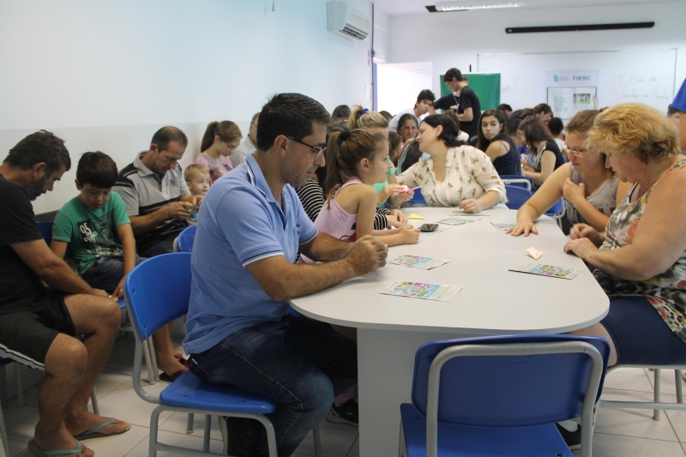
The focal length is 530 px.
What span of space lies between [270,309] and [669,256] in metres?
1.27

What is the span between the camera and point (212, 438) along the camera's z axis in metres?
2.19

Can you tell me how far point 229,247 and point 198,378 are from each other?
44 cm

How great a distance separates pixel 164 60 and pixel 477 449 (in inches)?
139

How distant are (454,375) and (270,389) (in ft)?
1.93

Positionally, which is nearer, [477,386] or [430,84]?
[477,386]

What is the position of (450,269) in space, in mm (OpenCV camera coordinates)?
(379, 145, 1869)

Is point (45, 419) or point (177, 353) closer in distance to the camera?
point (45, 419)

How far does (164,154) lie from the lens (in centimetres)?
323

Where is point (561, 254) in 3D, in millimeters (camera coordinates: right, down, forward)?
(845, 100, 2055)

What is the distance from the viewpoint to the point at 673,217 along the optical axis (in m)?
1.65

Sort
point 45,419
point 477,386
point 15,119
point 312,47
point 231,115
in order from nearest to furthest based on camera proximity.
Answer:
point 477,386 → point 45,419 → point 15,119 → point 231,115 → point 312,47

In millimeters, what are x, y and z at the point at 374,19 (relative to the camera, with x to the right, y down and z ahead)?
(542, -3621, 9180)

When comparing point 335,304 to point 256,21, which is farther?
point 256,21

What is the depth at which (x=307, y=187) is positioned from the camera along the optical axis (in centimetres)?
258

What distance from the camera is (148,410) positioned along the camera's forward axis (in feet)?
8.11

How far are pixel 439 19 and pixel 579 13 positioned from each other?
2500 mm

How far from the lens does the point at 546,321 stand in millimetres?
1361

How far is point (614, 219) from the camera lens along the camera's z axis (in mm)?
2004

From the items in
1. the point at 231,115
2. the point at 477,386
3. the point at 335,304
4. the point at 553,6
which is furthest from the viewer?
the point at 553,6

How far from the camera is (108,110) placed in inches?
134

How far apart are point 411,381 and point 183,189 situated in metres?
2.46

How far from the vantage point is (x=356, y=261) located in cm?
169
